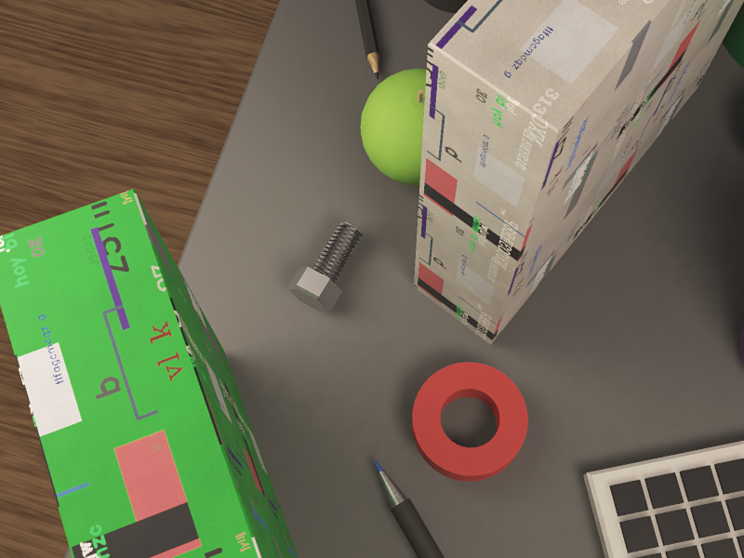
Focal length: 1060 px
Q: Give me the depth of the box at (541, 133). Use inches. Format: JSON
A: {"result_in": 14.3}
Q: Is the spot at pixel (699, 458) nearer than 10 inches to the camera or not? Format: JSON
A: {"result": false}
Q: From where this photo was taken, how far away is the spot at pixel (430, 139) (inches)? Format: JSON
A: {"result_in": 16.9}
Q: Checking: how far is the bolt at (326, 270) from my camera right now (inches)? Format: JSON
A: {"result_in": 23.4}
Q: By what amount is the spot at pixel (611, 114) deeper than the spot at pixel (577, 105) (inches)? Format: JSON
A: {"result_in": 2.8}
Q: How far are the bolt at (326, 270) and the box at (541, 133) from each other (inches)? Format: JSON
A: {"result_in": 9.9}
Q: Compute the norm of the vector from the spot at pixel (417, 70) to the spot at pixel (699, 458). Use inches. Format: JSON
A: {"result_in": 10.3}
